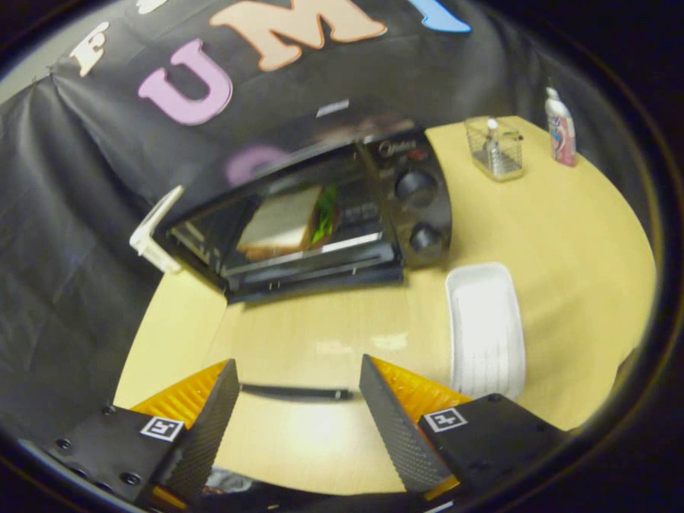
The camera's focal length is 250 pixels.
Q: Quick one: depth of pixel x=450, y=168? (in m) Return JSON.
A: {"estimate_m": 0.429}
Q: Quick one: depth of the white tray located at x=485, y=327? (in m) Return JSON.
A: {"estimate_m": 0.224}
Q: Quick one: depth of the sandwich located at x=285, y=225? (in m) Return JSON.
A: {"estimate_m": 0.293}
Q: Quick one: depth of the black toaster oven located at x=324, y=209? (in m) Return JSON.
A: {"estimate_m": 0.309}
